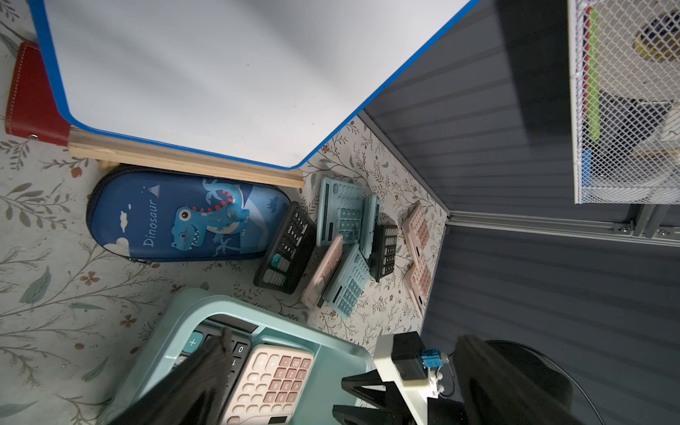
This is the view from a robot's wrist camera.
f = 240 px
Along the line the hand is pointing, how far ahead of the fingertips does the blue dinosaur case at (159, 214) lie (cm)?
17.8 cm
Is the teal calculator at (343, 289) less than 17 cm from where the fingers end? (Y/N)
N
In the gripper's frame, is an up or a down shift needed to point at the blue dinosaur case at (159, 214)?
down
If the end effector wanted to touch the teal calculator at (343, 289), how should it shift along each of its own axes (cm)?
right 0.9 cm / down 25.5 cm / forward 29.5 cm
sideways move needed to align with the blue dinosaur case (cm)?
left 20.4 cm
